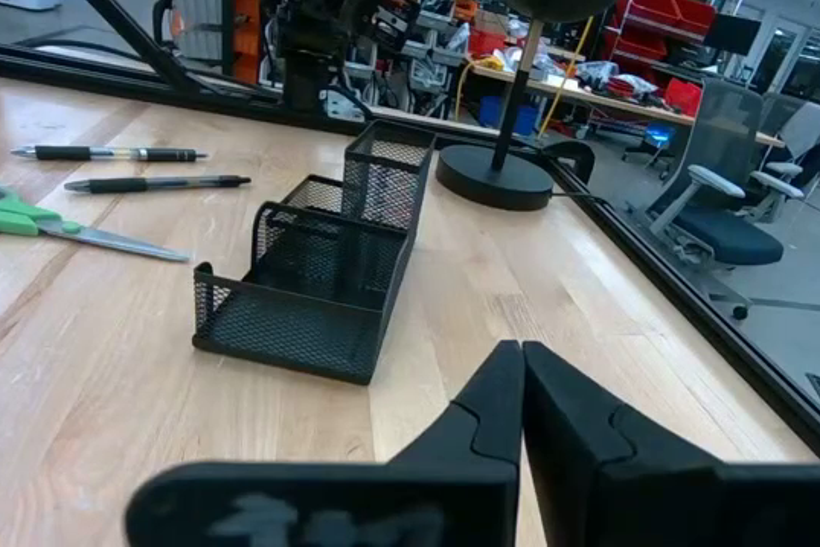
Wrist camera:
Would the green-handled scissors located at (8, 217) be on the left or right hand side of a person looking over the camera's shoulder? Left.
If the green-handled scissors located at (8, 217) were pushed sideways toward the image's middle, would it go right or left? Right.
